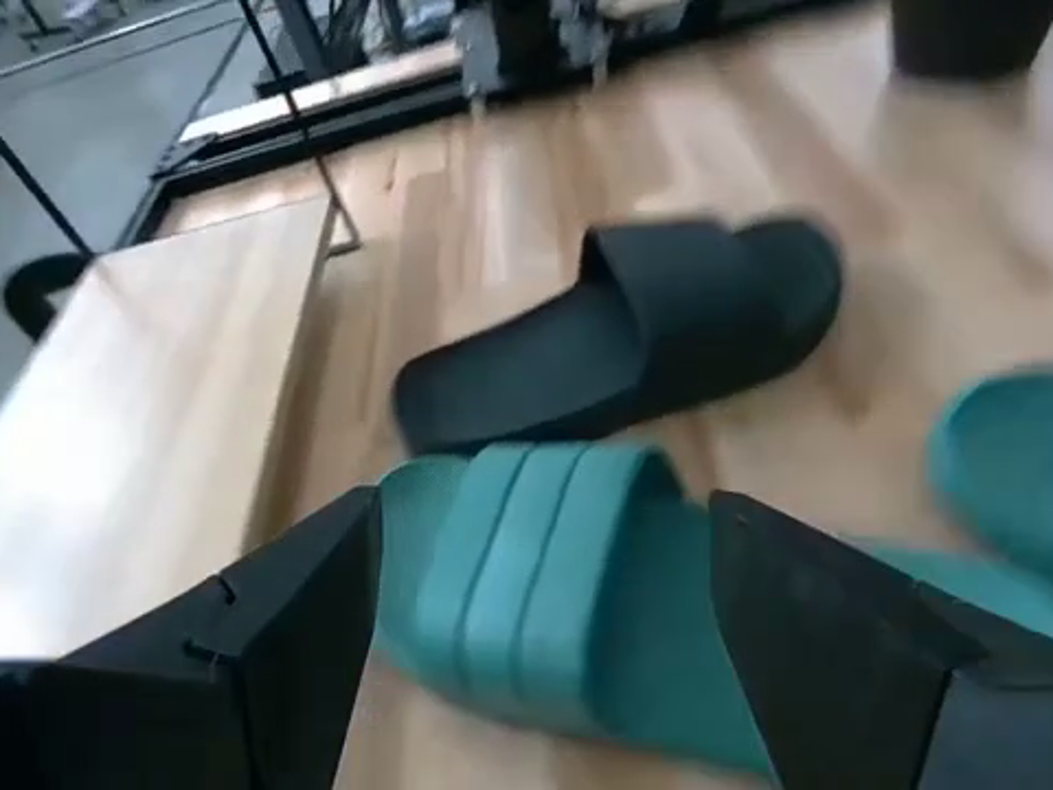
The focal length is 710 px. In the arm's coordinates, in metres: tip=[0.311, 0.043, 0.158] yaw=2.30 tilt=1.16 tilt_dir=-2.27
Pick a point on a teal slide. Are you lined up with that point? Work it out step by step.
Teal slide: pixel (547, 622)
Spot straight below the gripper: below the image
Error right in the image ~ -0.031 m
Error up in the image ~ 0.049 m
Image right, in the arm's axes = (cos(yaw), sin(yaw)) = (cos(2.30), sin(2.30)) = (-0.666, 0.746)
Image up, in the arm's axes = (-sin(yaw), cos(yaw)) = (-0.746, -0.666)
Move = error right * image right + error up * image up = -0.031 * (-0.666, 0.746) + 0.049 * (-0.746, -0.666) = (-0.016, -0.056) m
Goal = tip + move = (0.311, 0.043) + (-0.016, -0.056) = (0.295, -0.013) m
Distance to move = sqrt((-0.016)**2 + (-0.056)**2) = 0.058 m
Lined up (within 0.02 m)? 0.058 >= 0.02, so no
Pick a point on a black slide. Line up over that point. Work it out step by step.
Black slide: pixel (694, 314)
Spot straight below the gripper: below the image
Error right in the image ~ 0.042 m
Error up in the image ~ 0.188 m
Image right, in the arm's axes = (cos(yaw), sin(yaw)) = (cos(2.30), sin(2.30)) = (-0.666, 0.746)
Image up, in the arm's axes = (-sin(yaw), cos(yaw)) = (-0.746, -0.666)
Move = error right * image right + error up * image up = 0.042 * (-0.666, 0.746) + 0.188 * (-0.746, -0.666) = (-0.168, -0.094) m
Goal = tip + move = (0.311, 0.043) + (-0.168, -0.094) = (0.143, -0.051) m
Distance to move = sqrt((-0.168)**2 + (-0.094)**2) = 0.193 m
Lined up before the move (within 0.02 m)? 0.193 >= 0.02, so no
